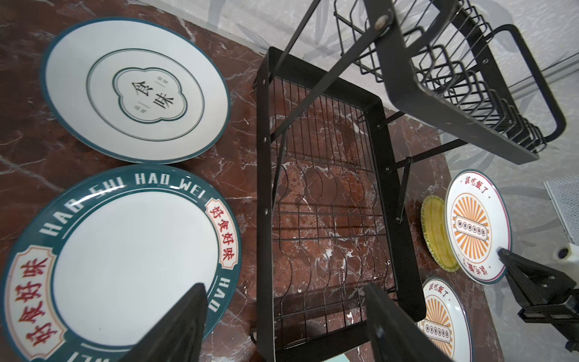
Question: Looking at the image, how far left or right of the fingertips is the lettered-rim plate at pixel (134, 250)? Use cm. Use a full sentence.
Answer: The lateral move that lines the hand up with the lettered-rim plate at pixel (134, 250) is 16.9 centimeters to the left.

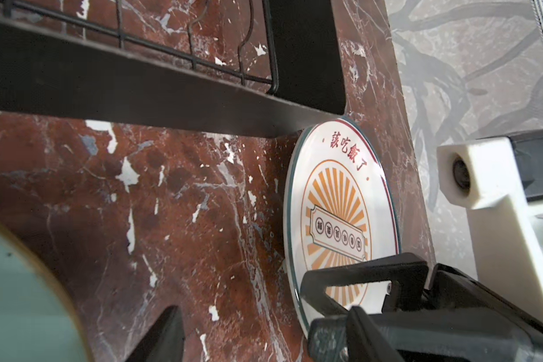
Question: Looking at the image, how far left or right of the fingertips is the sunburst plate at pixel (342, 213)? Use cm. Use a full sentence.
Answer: The lateral move that lines the hand up with the sunburst plate at pixel (342, 213) is 6.9 centimeters to the right.

